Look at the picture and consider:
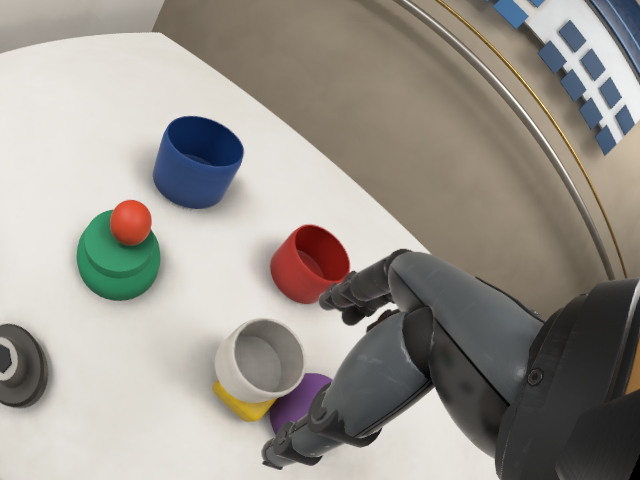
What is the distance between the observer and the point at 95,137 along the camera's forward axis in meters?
0.310

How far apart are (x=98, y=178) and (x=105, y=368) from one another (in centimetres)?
24.5

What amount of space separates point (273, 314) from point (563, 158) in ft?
6.187

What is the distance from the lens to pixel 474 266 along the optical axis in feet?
5.936

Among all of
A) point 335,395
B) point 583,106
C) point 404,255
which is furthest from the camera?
point 583,106

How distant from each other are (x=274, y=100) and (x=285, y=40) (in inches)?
16.58

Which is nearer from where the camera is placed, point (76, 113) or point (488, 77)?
point (76, 113)

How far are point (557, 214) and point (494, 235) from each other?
0.497 m

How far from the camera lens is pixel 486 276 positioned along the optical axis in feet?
5.941

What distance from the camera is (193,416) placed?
21.1 cm

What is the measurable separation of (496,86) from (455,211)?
2.774 feet

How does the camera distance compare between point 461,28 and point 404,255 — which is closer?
point 404,255

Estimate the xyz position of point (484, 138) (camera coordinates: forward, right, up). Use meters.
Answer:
(1.370, 0.970, 0.599)

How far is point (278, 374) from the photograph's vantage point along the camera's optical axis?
0.256 metres

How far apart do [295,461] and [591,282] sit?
8.506ft

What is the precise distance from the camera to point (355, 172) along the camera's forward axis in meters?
1.779

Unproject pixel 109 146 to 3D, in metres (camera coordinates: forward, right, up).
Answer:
(0.320, -0.318, 0.141)

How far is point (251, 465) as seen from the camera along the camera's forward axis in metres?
0.209

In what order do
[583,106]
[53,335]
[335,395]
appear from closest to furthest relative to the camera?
[335,395], [53,335], [583,106]

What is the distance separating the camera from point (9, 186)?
185 millimetres

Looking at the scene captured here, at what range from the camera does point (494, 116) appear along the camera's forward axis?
128.1 cm

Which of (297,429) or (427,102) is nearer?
(297,429)

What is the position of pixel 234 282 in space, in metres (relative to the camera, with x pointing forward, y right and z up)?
(0.336, -0.107, -0.053)
